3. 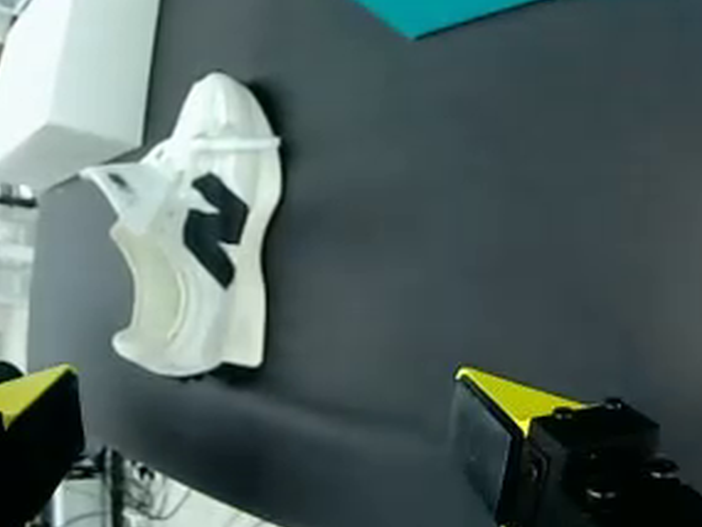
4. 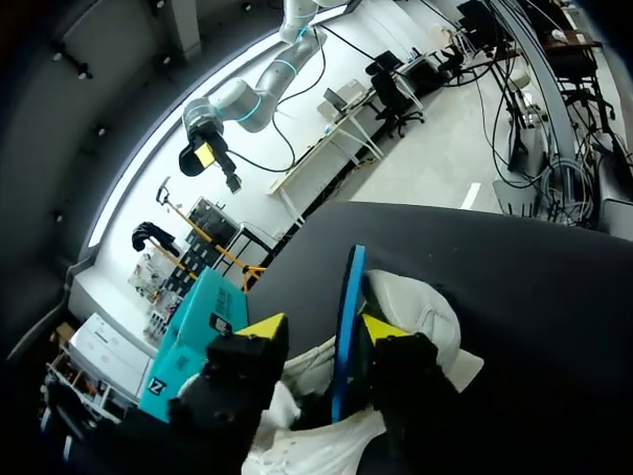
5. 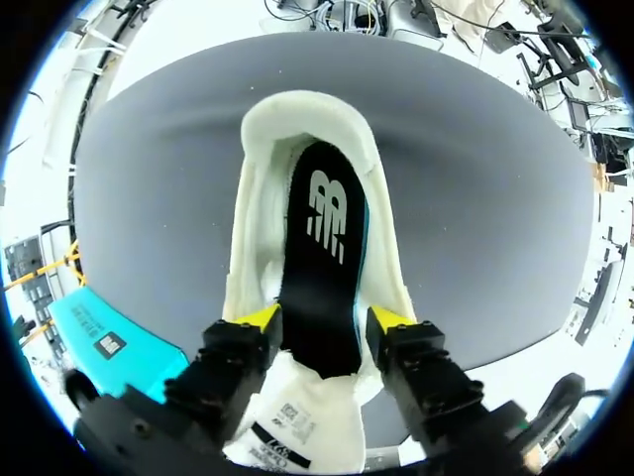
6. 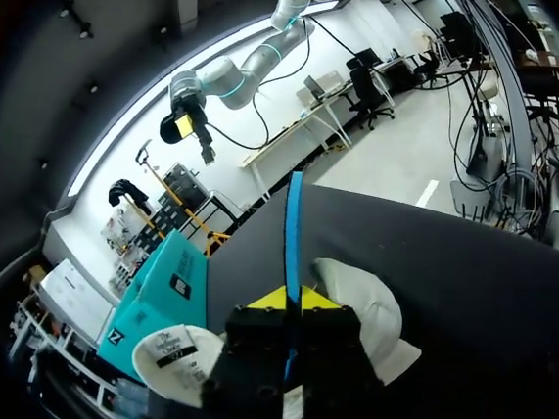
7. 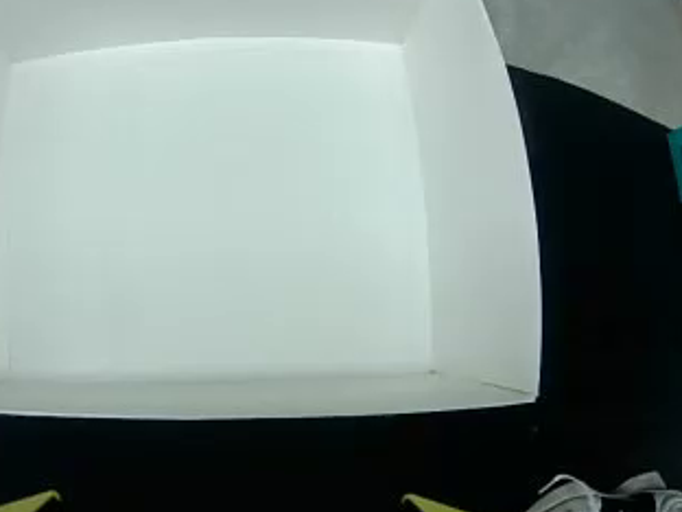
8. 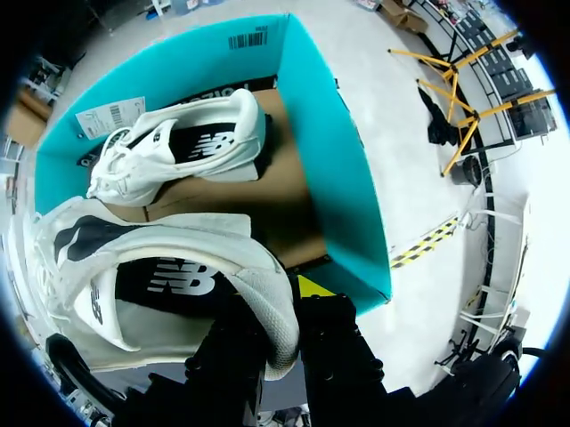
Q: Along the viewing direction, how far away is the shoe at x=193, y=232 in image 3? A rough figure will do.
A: around 16 inches
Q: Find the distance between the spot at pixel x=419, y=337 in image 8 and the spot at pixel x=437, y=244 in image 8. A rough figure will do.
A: around 40 inches
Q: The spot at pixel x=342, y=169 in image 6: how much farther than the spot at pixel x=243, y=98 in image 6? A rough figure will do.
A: around 74 inches
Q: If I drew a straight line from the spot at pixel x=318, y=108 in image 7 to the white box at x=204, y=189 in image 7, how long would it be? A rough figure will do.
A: around 5 inches
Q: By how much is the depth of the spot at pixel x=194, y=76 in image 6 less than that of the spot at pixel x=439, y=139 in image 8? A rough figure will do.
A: 29 inches
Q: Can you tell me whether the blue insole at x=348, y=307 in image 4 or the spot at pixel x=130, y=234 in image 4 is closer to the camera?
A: the blue insole at x=348, y=307 in image 4
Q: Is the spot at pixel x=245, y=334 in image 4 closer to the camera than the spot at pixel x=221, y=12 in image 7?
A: yes
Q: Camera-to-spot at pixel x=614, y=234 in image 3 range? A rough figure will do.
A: around 12 inches
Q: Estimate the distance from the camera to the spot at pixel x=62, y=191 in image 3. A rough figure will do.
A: around 31 inches
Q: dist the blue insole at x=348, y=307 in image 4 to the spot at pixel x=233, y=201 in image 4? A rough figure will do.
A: around 120 inches
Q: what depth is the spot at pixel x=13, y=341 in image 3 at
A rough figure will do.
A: around 117 inches
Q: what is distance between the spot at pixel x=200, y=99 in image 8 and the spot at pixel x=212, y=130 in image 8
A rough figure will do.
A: around 3 inches
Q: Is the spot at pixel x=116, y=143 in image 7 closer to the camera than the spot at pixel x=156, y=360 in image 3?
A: yes
